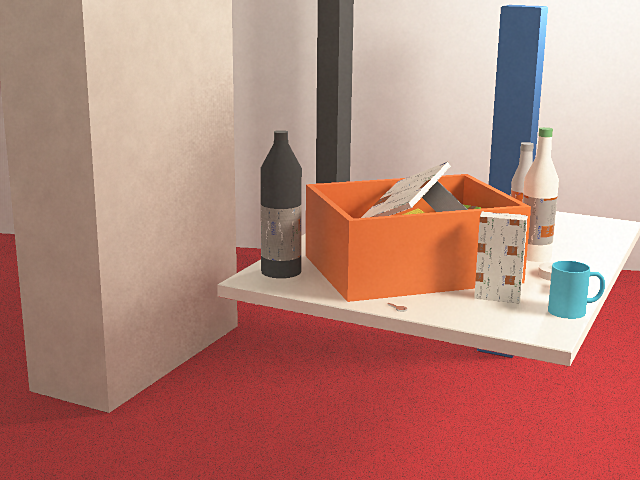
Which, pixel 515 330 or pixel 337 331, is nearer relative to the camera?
pixel 515 330

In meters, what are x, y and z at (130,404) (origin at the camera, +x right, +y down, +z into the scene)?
(-0.626, 0.544, 3.031)

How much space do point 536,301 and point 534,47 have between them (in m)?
1.450

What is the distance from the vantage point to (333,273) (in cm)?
192.2

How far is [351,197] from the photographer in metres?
2.096

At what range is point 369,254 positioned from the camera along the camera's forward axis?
1.830 m

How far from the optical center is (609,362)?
338.0 cm

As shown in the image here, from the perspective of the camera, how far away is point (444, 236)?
6.133ft

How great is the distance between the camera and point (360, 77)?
4.277 metres

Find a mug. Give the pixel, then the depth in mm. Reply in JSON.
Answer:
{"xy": [571, 289], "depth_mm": 1758}

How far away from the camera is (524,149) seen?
7.284 ft

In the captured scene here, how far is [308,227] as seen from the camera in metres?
2.076

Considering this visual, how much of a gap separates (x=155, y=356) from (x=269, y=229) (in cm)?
136.6

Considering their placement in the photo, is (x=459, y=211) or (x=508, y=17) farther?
(x=508, y=17)

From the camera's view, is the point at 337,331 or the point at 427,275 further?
the point at 337,331

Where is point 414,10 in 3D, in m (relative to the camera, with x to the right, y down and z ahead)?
(0.427, -1.038, 4.150)

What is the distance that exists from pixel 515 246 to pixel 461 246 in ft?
0.393

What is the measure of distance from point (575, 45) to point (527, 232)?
2.430 m
